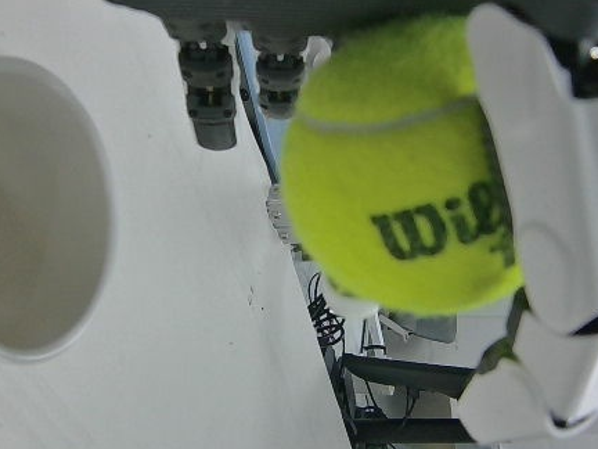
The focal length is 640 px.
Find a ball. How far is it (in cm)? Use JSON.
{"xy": [393, 190], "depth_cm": 10.6}
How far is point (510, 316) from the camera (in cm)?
10.7
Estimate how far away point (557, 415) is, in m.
0.107
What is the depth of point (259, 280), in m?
0.686
